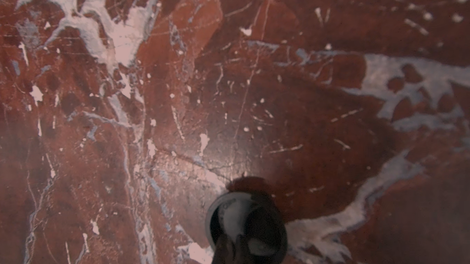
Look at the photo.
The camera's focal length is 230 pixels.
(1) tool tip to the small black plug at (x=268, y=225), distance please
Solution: 2 cm.
